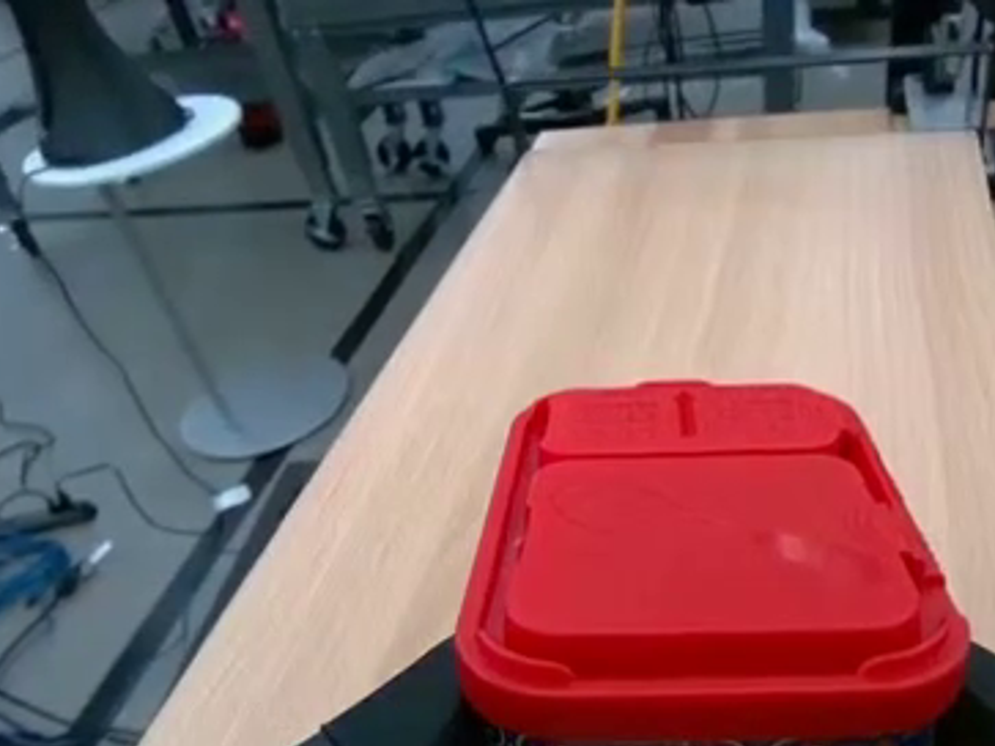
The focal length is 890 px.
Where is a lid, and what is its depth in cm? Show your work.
Pixel: (708, 604)
Opposite edges: (478, 562), (933, 562)
Span in pixels = 933 - 478 = 455 px
Physical span ≈ 4.4 cm
Depth = focal length · physical span / span in pixels = 890 · 4.4 / 455 = 8.6 cm
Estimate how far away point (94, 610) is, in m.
1.709
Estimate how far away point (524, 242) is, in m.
0.349
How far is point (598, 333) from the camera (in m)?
0.292
